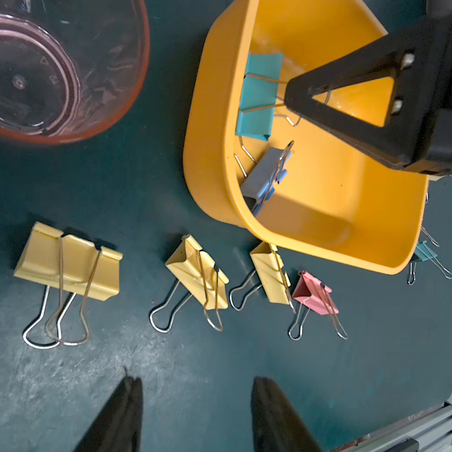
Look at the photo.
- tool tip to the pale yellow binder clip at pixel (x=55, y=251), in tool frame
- left 7.4 centimetres, up 0.8 centimetres, forward 7.0 centimetres
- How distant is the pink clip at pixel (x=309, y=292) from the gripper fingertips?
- 21.4 centimetres
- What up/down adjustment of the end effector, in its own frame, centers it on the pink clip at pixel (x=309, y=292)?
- down 9.0 centimetres
